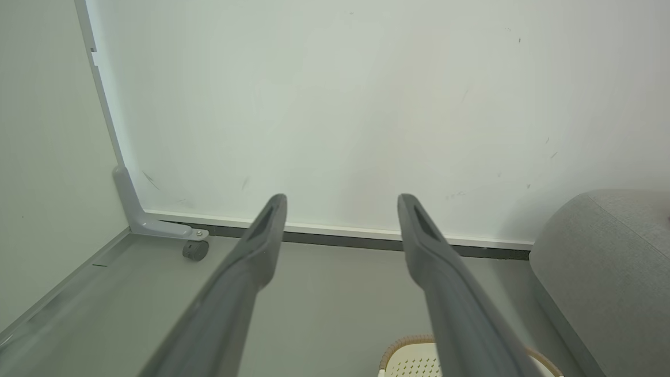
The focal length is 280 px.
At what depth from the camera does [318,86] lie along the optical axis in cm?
63.4

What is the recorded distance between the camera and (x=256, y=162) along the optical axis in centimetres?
72.4

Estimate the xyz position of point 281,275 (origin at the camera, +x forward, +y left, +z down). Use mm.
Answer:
(734, 141, 233)

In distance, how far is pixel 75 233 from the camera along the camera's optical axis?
579 millimetres

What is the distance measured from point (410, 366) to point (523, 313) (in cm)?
40.2

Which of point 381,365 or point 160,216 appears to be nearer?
point 381,365

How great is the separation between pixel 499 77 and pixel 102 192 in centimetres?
94.5

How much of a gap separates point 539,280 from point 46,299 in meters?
1.082

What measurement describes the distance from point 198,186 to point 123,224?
0.206m

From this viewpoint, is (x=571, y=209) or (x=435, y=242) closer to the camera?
(x=435, y=242)

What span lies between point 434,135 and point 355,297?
45.0 cm

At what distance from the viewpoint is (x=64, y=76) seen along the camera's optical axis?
51.1 centimetres

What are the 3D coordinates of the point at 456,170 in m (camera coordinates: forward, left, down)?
(0.713, -0.319, -0.048)

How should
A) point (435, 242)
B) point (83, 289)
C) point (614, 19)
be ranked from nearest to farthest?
point (435, 242), point (614, 19), point (83, 289)

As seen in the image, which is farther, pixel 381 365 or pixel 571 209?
pixel 571 209

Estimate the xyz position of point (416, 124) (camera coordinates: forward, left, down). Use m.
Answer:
(0.664, -0.197, -0.155)

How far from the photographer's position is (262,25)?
582 millimetres

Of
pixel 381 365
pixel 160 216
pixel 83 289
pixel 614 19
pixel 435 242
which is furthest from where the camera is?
pixel 160 216

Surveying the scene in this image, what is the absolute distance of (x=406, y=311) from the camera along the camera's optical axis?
67.2 cm

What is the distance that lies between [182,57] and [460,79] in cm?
62.1

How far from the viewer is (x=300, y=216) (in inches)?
31.50

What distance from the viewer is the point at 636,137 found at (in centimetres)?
64.7

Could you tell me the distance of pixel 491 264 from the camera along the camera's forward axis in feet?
2.673
